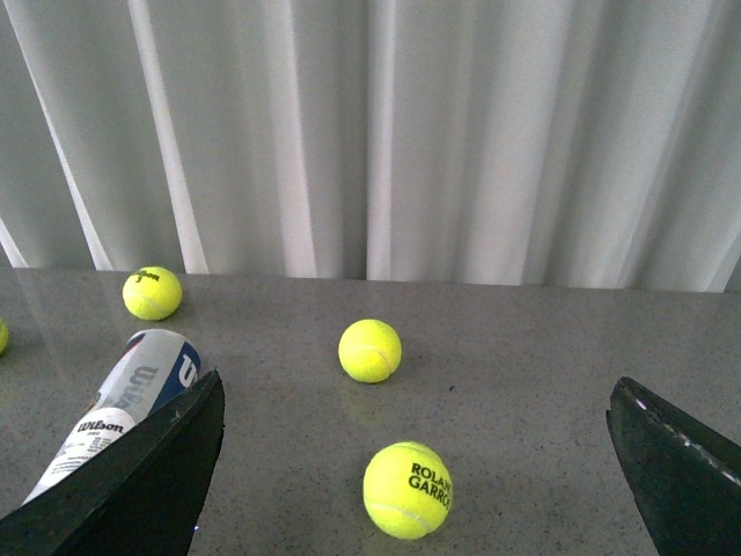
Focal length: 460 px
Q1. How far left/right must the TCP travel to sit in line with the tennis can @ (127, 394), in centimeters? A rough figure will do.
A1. 21 cm left

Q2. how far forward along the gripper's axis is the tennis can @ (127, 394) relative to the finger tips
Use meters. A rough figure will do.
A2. 0.21 m

